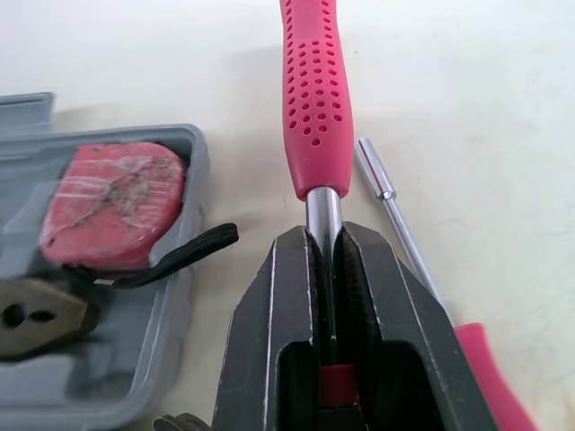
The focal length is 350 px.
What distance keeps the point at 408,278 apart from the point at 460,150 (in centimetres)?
12.0

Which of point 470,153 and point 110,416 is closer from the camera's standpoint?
point 110,416

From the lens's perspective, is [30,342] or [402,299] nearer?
[402,299]

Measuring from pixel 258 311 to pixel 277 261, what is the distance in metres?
0.014

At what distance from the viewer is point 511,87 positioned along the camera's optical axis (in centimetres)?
18.1

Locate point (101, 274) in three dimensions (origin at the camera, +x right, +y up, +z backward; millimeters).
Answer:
(-73, -23, -135)

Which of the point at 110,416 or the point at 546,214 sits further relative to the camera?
the point at 546,214

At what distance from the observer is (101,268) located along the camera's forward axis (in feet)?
0.442

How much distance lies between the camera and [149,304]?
0.423ft

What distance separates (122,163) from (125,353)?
79 millimetres

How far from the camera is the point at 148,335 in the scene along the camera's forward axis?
0.360ft

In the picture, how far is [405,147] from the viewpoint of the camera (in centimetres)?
16.7

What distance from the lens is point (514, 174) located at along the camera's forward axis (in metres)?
0.151

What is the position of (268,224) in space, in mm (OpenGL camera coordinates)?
(-8, -3, -148)

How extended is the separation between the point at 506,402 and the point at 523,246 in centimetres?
6.2

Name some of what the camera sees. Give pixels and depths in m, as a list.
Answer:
- hammer (316, 100): 0.105 m

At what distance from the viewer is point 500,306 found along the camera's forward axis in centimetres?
12.2

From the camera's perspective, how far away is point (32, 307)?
122mm
